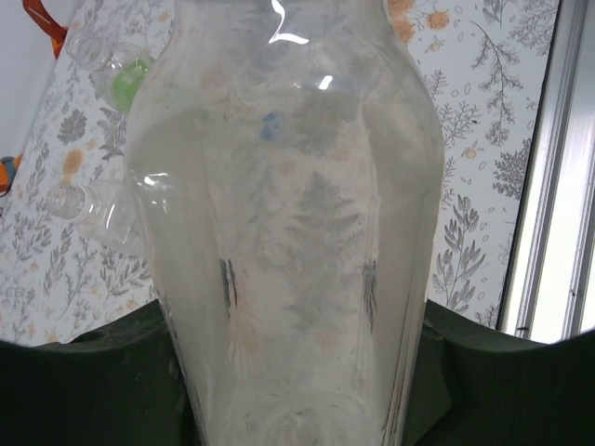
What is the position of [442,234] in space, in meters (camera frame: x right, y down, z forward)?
(0.130, 0.009, 0.317)

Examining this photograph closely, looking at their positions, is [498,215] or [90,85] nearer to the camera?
[498,215]

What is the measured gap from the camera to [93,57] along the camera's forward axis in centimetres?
32.8

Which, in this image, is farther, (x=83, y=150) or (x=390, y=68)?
(x=83, y=150)

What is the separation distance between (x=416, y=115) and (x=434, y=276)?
146 mm

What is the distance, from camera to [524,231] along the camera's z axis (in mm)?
294

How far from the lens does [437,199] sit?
1.055ft

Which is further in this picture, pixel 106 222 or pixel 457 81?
pixel 457 81

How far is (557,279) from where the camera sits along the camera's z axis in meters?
0.279

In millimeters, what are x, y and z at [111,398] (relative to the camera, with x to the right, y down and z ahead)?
(-29, 28, 58)

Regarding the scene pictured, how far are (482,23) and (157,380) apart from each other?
1.328 ft

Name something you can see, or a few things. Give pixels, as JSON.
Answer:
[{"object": "colourless bottle", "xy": [288, 232]}]

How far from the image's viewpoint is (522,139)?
1.010 ft

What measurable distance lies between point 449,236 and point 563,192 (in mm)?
93

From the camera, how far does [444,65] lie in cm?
34.8

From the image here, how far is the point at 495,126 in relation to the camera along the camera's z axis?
1.044 feet

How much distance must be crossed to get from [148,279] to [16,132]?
41.5cm

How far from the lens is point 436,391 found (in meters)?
0.073
